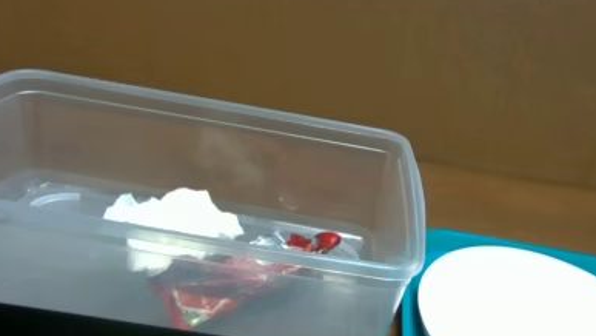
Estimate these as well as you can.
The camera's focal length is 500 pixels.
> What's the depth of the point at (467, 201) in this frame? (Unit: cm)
53.4 cm.
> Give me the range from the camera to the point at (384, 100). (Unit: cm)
59.7 cm.
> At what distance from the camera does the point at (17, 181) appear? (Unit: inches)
17.0 in.
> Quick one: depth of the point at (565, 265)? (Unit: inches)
15.6 in.
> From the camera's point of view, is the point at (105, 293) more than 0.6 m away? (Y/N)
N.
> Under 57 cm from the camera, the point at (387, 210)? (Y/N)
Y.
